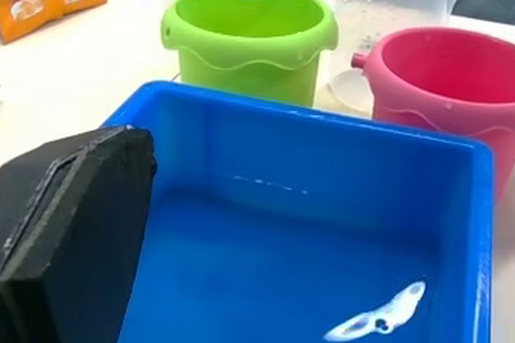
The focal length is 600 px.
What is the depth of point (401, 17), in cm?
41.8
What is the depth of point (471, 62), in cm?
39.7
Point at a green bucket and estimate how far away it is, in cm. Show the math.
Position in the image: (248, 46)
Opposite edges: (162, 21), (319, 51)
Span in pixels = √((319 − 162)² + (51 − 21)²) = 160 px
Actual span ≈ 9.7 cm
Depth = focal length × actual span / span in pixels = 600 × 9.7 / 160 = 36.4 cm
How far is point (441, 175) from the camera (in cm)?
30.5
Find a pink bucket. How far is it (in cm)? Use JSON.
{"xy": [439, 79], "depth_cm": 40.8}
